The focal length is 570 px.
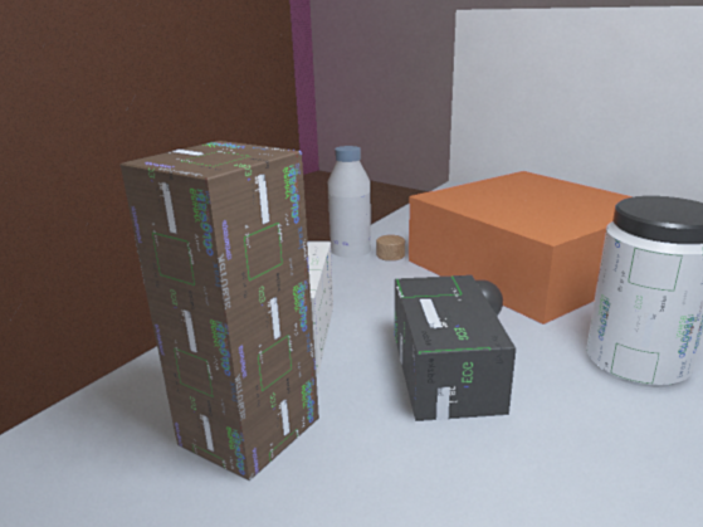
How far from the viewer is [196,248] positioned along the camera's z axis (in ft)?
1.038

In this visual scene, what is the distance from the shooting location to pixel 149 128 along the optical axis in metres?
0.907

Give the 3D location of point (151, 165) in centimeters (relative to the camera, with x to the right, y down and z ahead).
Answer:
(-10.9, -5.3, 32.2)

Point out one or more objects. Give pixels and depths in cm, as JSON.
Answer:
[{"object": "cylinder", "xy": [390, 248], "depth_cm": 70.0}, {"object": "box", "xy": [229, 296], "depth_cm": 32.1}, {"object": "jar", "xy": [655, 288], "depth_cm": 41.3}, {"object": "bottle", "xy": [348, 205], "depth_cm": 69.7}]

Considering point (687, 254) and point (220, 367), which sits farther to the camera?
point (687, 254)

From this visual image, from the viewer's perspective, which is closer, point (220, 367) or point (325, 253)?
point (220, 367)

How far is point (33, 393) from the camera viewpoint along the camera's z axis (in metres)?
0.819

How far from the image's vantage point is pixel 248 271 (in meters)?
0.330

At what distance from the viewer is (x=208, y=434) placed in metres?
0.377

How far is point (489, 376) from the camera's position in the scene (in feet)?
1.333

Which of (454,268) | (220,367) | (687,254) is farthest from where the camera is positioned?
(454,268)

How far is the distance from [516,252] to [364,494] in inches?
11.68

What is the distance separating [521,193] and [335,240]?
9.22 inches

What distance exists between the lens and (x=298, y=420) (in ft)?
1.323

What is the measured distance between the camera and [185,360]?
36.1 cm

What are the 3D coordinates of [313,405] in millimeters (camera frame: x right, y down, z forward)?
(-28, 104, 416)

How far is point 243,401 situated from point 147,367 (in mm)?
189

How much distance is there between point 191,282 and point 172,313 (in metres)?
0.034
